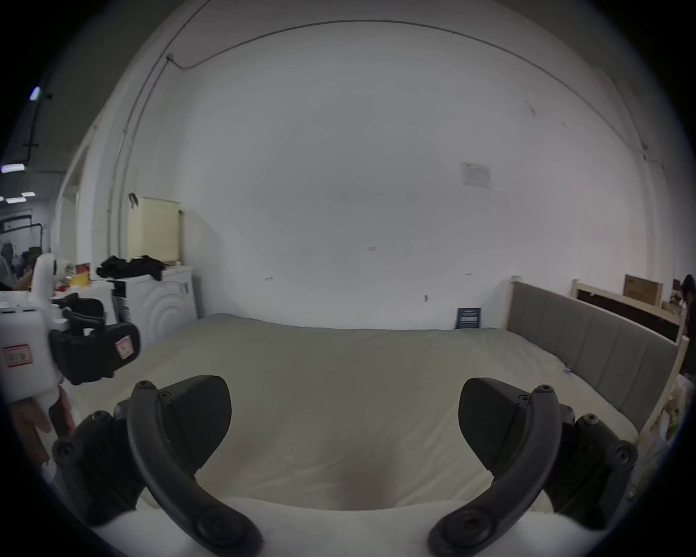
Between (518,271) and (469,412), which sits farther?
(518,271)

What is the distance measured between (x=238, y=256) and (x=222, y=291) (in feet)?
0.989

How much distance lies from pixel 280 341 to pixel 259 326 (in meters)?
0.242

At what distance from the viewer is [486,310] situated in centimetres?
114.8

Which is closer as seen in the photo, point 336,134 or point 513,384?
point 513,384

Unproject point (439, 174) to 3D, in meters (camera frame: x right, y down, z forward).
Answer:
(0.555, -0.631, 1.068)

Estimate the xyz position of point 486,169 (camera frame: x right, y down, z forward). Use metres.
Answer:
(0.898, -0.713, 1.021)

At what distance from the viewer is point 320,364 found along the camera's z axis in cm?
78.4

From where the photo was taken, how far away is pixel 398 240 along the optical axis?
3.781 ft

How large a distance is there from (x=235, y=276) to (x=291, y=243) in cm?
48.5

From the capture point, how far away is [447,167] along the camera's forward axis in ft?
3.463

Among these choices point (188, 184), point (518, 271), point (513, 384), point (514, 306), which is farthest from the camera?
point (188, 184)

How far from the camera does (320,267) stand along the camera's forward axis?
1.218m

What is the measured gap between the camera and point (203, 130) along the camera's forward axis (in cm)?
114.0

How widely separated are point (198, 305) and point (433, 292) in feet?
5.658

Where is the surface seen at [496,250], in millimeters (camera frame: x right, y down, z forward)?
(950, -184, 1090)

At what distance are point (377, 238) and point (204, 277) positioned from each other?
1.278m

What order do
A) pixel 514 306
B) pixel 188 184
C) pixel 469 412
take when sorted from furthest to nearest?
1. pixel 188 184
2. pixel 514 306
3. pixel 469 412

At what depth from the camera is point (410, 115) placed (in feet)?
3.346

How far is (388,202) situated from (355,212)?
0.199 metres

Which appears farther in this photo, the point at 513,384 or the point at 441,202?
the point at 441,202

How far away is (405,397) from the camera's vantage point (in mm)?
581

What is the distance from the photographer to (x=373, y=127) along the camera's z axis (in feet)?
3.475
